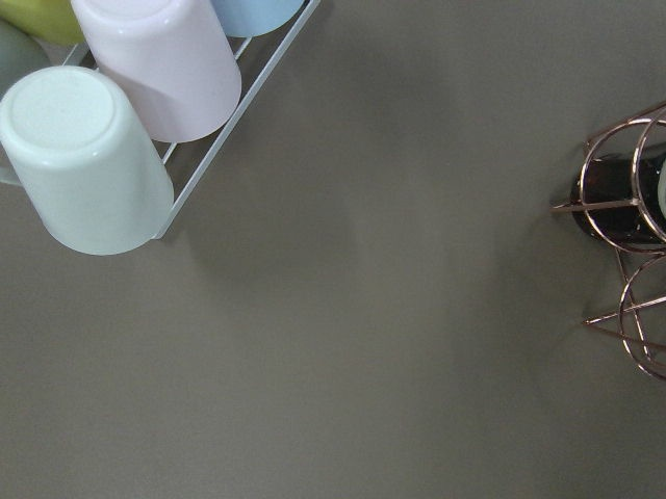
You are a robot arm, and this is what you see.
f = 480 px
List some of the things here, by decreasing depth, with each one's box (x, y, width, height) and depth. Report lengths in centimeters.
1. white wire rack: [63, 0, 258, 239]; 35.8 cm
2. pink cup: [72, 0, 169, 142]; 23.8 cm
3. white cup: [0, 67, 174, 188]; 21.5 cm

